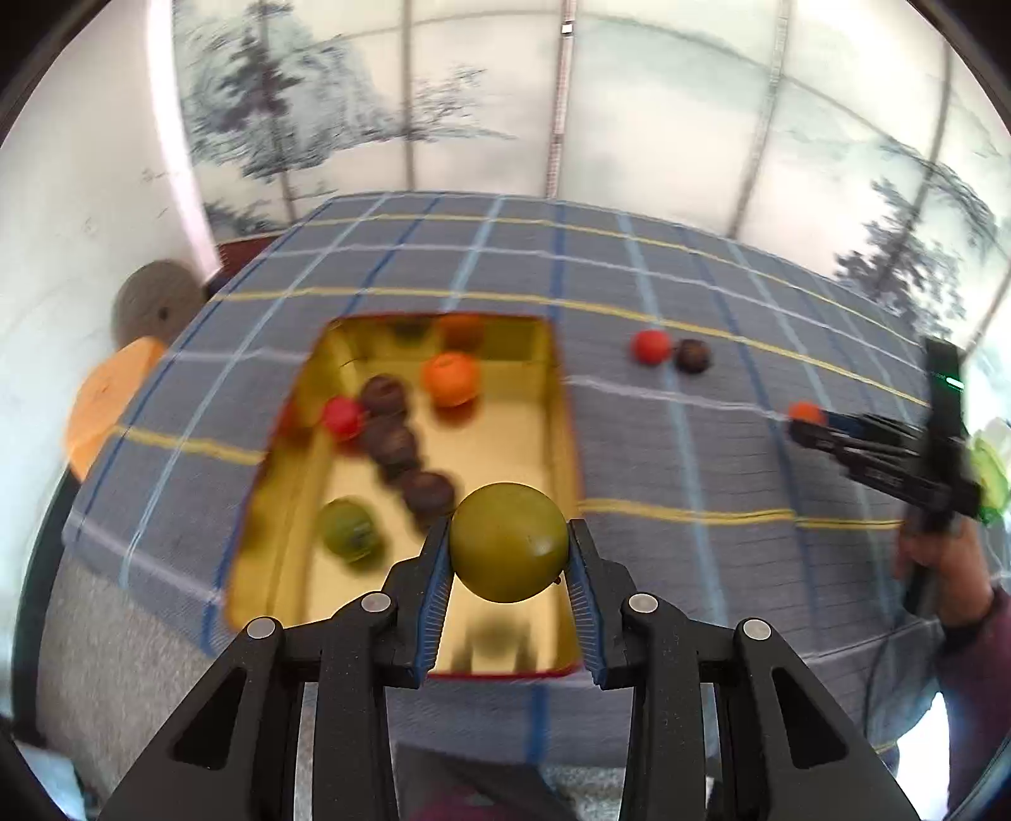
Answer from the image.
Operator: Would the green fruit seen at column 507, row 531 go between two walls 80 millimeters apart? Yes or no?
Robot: yes
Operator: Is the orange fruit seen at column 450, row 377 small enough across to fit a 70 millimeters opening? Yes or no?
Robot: yes
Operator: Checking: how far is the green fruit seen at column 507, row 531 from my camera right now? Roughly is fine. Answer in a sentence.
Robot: The camera depth at the green fruit seen at column 507, row 531 is 100 millimeters.
